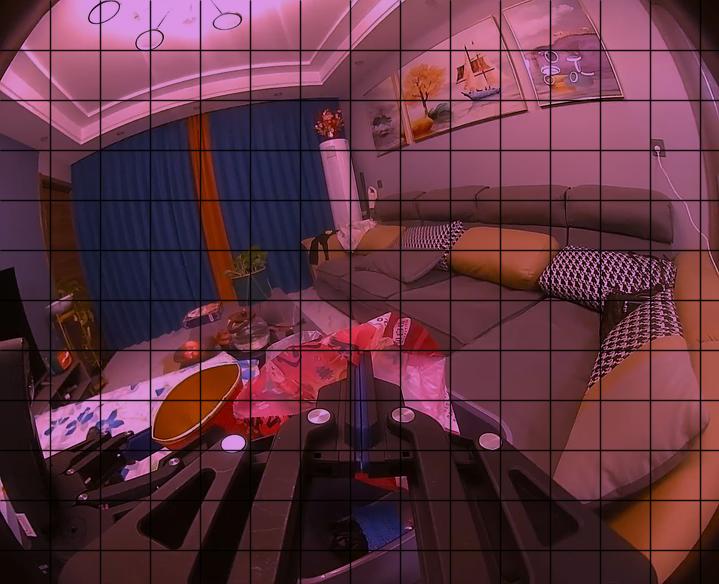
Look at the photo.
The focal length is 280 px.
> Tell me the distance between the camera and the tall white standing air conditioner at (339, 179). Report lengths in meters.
around 3.04 meters
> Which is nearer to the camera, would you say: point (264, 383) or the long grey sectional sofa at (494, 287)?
point (264, 383)
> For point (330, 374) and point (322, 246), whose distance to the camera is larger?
point (322, 246)
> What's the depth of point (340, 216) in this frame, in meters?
around 3.22 meters
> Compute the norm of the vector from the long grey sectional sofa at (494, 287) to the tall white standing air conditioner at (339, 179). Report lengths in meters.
around 2.34 meters
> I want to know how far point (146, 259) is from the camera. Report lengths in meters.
around 2.47 meters
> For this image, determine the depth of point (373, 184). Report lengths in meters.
around 3.13 meters
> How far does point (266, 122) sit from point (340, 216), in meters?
around 1.53 meters
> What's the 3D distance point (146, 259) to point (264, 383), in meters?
around 3.33 meters
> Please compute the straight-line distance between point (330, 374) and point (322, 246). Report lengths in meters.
around 2.63 meters
